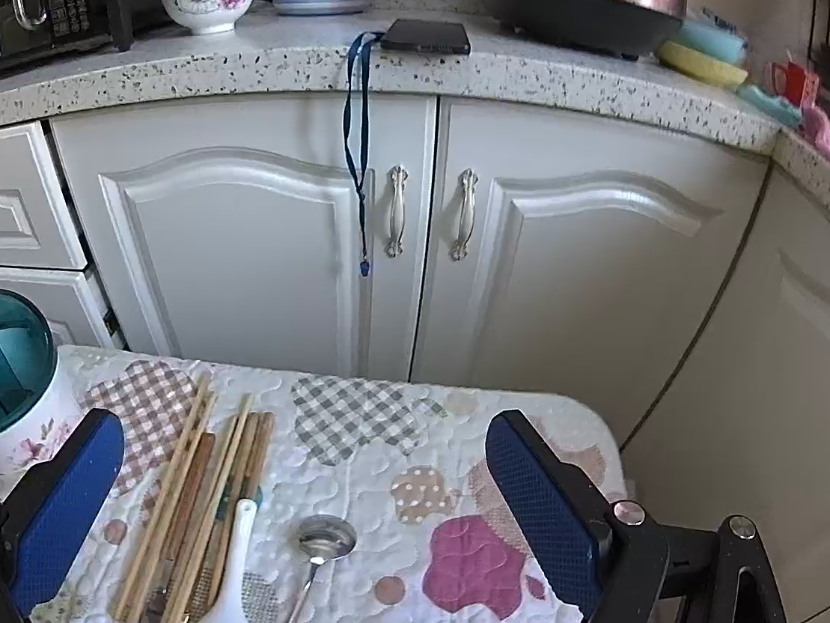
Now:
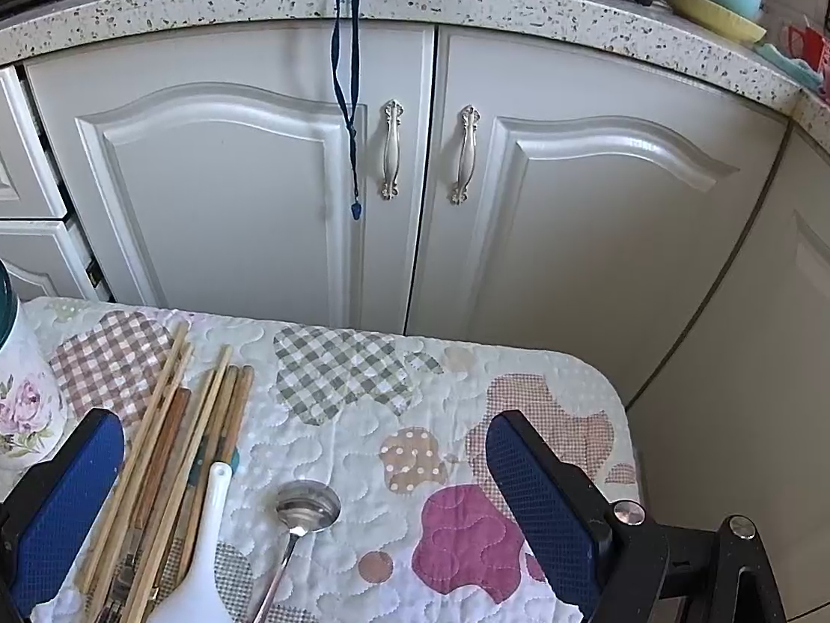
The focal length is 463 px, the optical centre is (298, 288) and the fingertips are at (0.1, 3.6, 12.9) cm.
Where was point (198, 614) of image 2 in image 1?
out of view
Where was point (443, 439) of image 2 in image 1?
[448, 474]
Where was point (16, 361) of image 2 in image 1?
[55, 405]
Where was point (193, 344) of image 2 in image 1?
[216, 392]
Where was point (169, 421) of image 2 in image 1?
[196, 463]
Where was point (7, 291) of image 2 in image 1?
[48, 341]
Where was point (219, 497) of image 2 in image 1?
[245, 531]
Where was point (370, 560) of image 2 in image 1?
[385, 584]
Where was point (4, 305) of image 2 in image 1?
[44, 354]
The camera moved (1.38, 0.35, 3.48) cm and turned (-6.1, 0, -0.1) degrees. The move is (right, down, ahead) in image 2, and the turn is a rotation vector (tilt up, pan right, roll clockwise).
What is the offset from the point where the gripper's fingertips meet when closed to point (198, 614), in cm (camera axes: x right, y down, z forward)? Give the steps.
Same point in image 1: out of view, so can't triangulate
Depth ≈ 21.8 cm
Right of the camera ≈ -5.9 cm
Down from the camera ≈ 19.2 cm
From the fingertips = (right, down, depth) - fingertips = (-5.9, 19.2, 21.8) - (0.1, 3.6, 12.9) = (-6.0, 15.6, 8.9) cm
Would the fingertips close on that exact spot? no
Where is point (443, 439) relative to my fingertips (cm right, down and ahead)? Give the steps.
Same point in image 1: (448, 474)
Lens distortion: too large to triangulate
Depth ≈ 30.4 cm
Right of the camera ≈ 10.3 cm
Down from the camera ≈ 10.7 cm
From the fingertips = (right, down, depth) - fingertips = (10.3, 10.7, 30.4) - (0.1, 3.6, 12.9) = (10.2, 7.1, 17.5) cm
Would the fingertips close on that exact spot? no
